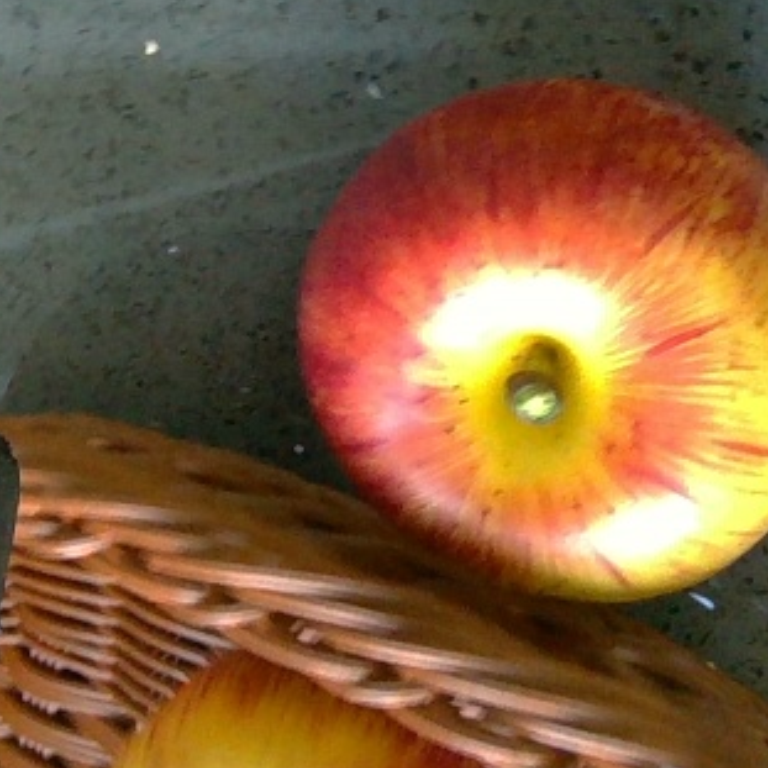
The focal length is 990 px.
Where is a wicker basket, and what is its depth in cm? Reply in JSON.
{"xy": [161, 554], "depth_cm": 13.7}
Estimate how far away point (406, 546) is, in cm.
14.5
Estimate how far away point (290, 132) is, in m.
0.20
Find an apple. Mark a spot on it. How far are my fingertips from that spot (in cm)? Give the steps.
Where the fingertips would meet: at (402, 468), depth ≈ 10.2 cm
Apple: at (574, 327), depth ≈ 11.9 cm
Forward = object depth - fingertip depth = 11.9 - 10.2 = 1.7 cm
Right of the fingertips ≈ 2.2 cm
Down from the fingertips ≈ -1.3 cm
Straight-line distance = sqrt(forward^2 + right^2 + down^2) = sqrt(1.7^2 + 2.2^2 + (-1.3)^2) = 3.1 cm
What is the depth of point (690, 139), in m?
0.12
